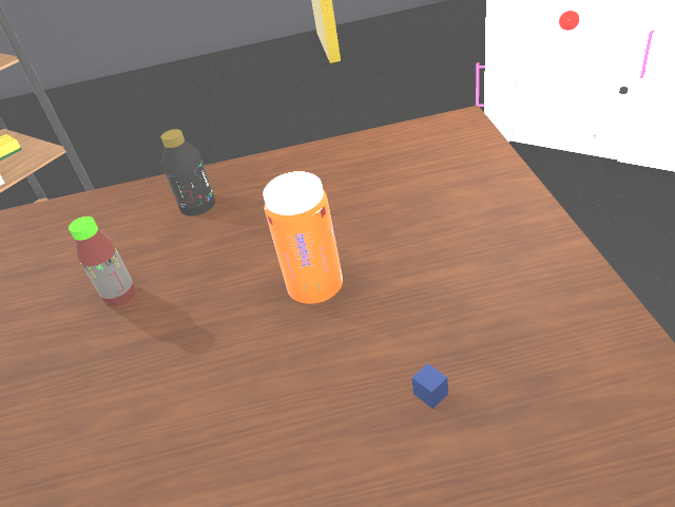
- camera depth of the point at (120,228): 89 cm
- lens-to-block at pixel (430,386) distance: 56 cm
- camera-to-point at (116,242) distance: 86 cm
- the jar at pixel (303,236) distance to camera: 63 cm
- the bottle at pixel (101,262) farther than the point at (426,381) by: 15 cm
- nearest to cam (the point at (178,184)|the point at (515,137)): the point at (178,184)
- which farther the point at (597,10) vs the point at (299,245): the point at (597,10)
